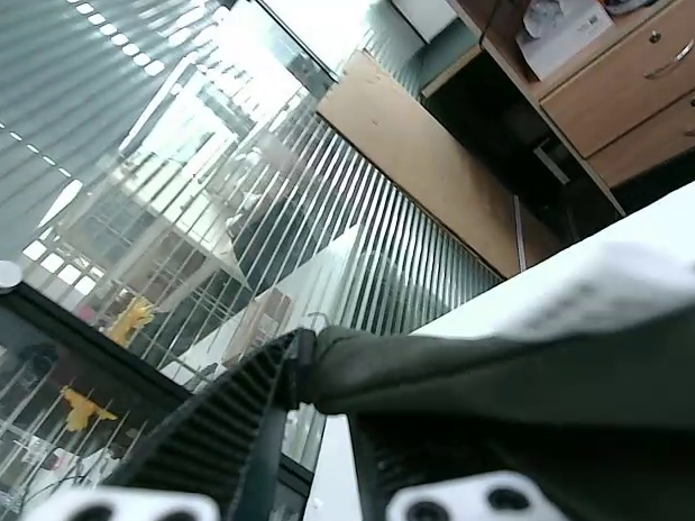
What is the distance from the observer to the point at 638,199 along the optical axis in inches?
57.38

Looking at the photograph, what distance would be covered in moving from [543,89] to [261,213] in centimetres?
84.6

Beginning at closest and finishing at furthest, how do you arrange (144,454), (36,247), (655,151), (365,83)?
(144,454) → (36,247) → (655,151) → (365,83)

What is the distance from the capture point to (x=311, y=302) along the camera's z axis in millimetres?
1196

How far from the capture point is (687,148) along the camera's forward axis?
4.284ft

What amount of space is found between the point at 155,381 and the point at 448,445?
1.840 ft

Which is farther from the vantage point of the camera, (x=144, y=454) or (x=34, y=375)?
(x=34, y=375)

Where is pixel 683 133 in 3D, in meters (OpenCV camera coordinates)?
(0.848, -0.322, 1.288)

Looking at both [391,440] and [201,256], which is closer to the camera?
[391,440]

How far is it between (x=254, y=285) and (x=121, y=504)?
1.06m

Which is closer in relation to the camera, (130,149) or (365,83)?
(130,149)

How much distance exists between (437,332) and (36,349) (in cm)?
47.4

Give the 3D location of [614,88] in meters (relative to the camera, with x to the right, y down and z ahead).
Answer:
(0.676, -0.436, 1.292)

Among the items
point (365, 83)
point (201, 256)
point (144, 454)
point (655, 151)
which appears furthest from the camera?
point (365, 83)

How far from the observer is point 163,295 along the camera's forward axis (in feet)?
3.11

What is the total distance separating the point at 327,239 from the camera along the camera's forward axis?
53.76 inches

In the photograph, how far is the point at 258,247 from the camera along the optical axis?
1181mm

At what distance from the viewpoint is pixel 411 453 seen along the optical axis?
0.277ft

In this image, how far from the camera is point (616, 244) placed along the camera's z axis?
52.2 cm

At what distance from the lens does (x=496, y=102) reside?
2.13 metres

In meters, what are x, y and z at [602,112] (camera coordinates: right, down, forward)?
(0.672, -0.389, 1.346)

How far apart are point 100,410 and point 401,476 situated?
58.9 cm

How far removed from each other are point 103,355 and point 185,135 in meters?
0.79
